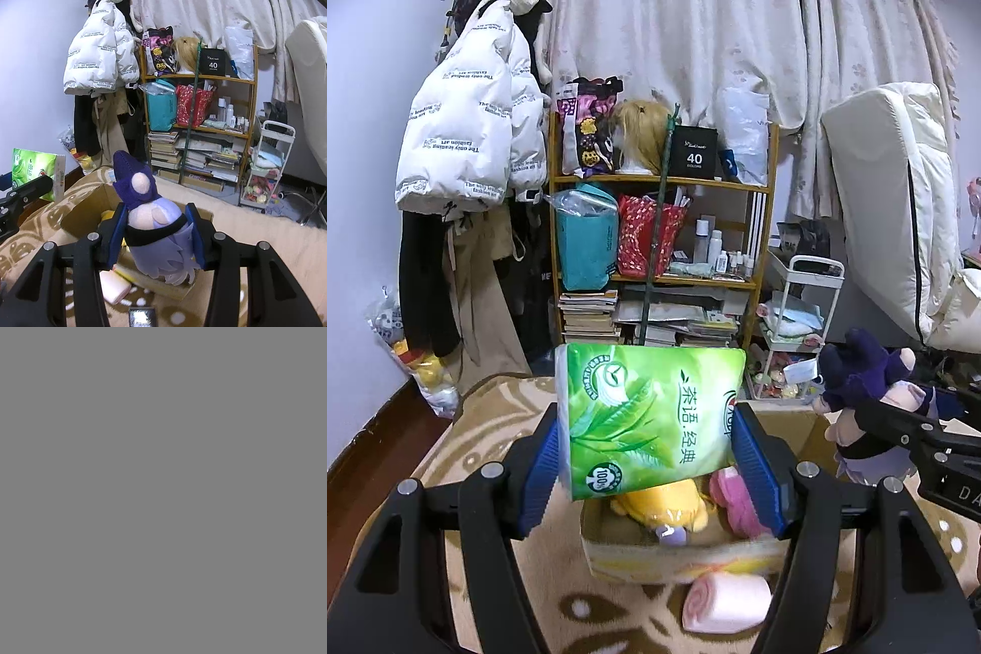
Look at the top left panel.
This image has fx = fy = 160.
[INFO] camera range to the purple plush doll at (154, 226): 0.098 metres.
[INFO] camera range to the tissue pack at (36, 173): 0.122 metres.
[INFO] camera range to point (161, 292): 0.191 metres.
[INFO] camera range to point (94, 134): 0.989 metres.
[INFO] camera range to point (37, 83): 0.706 metres.
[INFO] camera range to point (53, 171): 0.128 metres.
